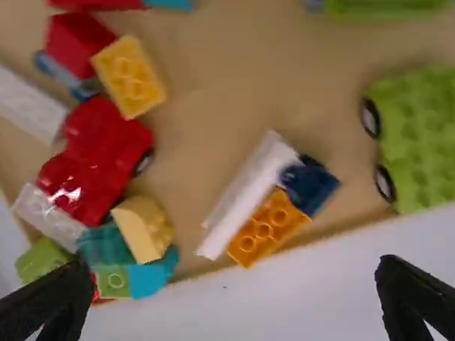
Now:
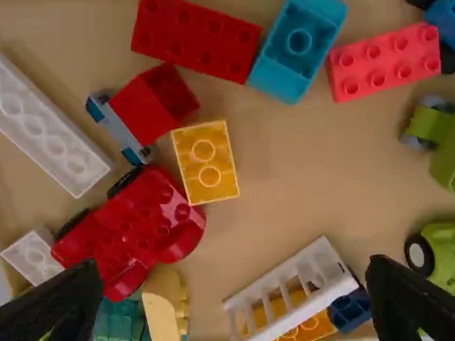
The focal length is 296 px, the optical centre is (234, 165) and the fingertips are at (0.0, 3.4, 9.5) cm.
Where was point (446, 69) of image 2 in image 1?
out of view
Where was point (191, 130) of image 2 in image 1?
[108, 52]
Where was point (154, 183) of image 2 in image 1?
[97, 110]
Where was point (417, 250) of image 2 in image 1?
[370, 116]
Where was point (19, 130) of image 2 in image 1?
out of view
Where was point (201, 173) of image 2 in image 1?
[128, 89]
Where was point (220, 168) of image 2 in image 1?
[142, 79]
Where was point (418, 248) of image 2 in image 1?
[370, 114]
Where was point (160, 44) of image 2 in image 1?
out of view
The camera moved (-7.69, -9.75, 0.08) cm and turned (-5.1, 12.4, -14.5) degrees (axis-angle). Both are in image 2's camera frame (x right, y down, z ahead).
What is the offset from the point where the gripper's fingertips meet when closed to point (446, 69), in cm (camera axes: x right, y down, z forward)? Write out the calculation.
In image 1: out of view, so can't triangulate
Estimated depth ≈ 18.0 cm
Right of the camera ≈ 13.1 cm
Down from the camera ≈ -6.0 cm
From the fingertips = (right, down, depth) - fingertips = (13.1, -6.0, 18.0) - (0.0, 3.4, 9.5) = (13.1, -9.4, 8.5) cm
Between the fingers? no
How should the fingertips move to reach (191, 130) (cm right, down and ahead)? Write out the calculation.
In image 1: (108, 52)
Lens distortion: small
Without the rotation = (108, 52) rotated by (5.1, -12.4, 14.5) degrees = (59, -37)
Parallax in y = -37 - 130 = -167 px
Pixels from centre = -37 - 165 = -202 px
Depth = (focal length · move down - pixels from centre · move ahead) / parallax = (296 · (-9.75) - (-202) · 0.08) / (-167) = (-2886 - (-16.16)) / (-167) = -2869.84 / (-167) = 17.2 cm
Right of the camera = (x - centre x) · depth / focal length = (191 - 234) · 17.2 / 296 = -2.5 cm
Down from the camera = (y - centre y) · depth / focal length = (130 - 165) · 17.2 / 296 = -2.0 cm
From the fingertips = (right, down, depth) - fingertips = (-2.5, -2.0, 17.2) - (0.0, 3.4, 9.5) = (-2.5, -5.4, 7.7) cm
Between the fingers? no
